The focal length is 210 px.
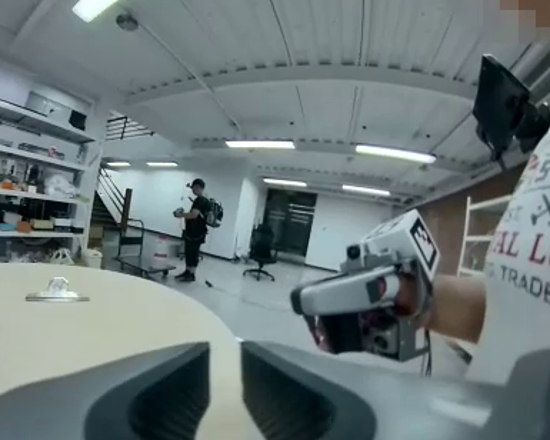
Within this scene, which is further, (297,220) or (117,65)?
(297,220)

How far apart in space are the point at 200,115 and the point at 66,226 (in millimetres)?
2741

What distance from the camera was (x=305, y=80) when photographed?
2.12 meters

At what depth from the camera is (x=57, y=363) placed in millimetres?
196

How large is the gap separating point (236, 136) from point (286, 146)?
1.37 meters

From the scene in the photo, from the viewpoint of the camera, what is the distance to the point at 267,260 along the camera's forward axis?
14.633 ft

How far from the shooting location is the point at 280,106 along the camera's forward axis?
301.5cm

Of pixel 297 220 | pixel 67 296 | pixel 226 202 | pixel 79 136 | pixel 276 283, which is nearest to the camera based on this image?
pixel 67 296

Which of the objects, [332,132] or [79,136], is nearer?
[79,136]

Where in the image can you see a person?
(190,227)

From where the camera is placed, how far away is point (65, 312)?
33.2 cm

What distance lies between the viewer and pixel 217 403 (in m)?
0.27

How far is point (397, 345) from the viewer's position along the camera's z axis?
7.24 inches

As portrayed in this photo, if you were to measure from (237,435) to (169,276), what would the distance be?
11.206 feet

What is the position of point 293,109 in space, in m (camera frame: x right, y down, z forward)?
(0.319, -1.615, 3.068)

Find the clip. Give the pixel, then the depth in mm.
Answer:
(56, 292), 369 mm

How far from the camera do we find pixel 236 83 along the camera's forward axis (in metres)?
2.27

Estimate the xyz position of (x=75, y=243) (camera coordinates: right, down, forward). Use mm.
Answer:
(-2580, 276, 2035)

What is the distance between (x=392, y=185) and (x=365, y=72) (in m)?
4.06
